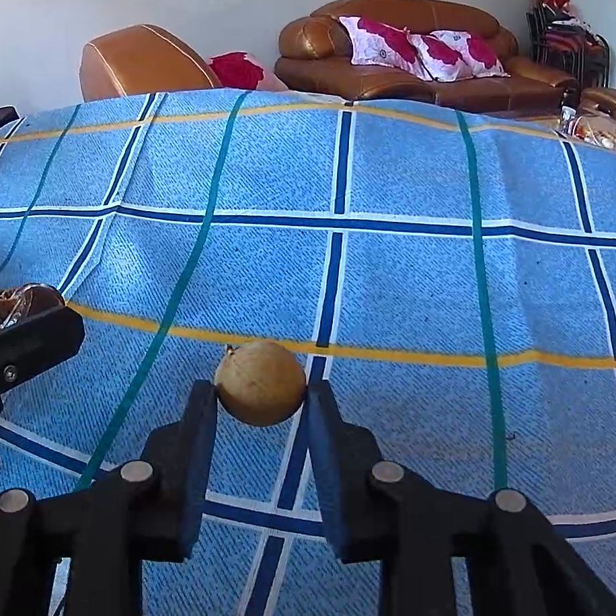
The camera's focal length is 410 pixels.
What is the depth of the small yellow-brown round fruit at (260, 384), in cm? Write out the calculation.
Real span ~ 2.5 cm
Endpoints: (251, 342), (270, 425)
Span in the image = sqrt((270 - 251)**2 + (425 - 342)**2) = 85 px
Depth = focal length * real span / span in the image = 410 * 2.5 / 85 = 12.1 cm
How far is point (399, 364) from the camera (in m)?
0.170
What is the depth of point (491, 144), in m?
0.215
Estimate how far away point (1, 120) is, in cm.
155.9
